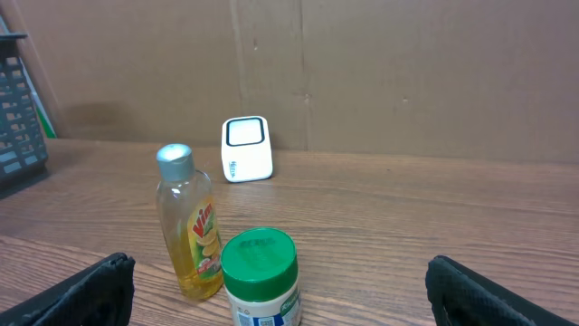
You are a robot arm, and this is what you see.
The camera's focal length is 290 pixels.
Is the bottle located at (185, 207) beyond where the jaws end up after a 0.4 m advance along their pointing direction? No
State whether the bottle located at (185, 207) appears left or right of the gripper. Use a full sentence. The side of the gripper that the bottle located at (185, 207) is on is the left.
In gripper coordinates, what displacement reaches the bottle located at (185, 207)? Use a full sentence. The TCP reaches the bottle located at (185, 207) after a tool-frame translation of 0.094 m to the left, 0.081 m down and 0.157 m forward.
